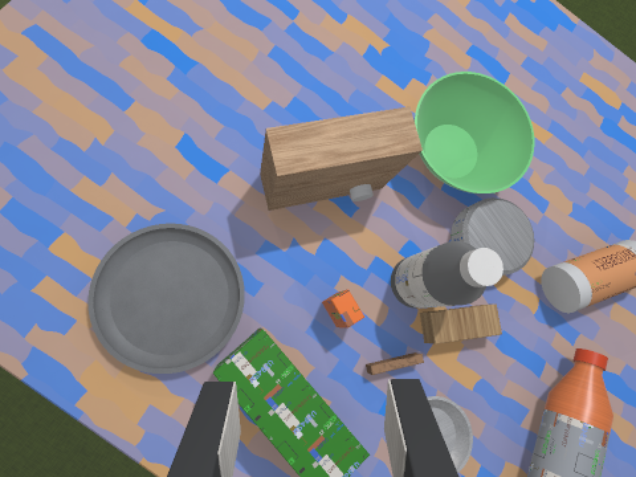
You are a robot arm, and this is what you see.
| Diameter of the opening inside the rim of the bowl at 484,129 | 5.2 inches |
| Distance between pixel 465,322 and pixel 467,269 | 5.1 inches |
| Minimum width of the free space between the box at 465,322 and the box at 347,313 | 3.0 inches |
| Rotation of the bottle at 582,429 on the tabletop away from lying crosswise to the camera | 67 deg |
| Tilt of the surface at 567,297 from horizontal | 90 deg |
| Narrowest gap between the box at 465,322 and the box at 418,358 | 0.6 inches |
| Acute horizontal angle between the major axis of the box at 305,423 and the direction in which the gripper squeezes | 49 deg |
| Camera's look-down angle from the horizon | 75 deg |
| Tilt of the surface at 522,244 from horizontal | 0 deg |
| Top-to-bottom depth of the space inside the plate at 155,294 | 0.4 inches |
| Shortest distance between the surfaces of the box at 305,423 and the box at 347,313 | 2.3 inches |
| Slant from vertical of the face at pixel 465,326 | 90 deg |
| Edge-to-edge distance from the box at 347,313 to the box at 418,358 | 1.9 inches |
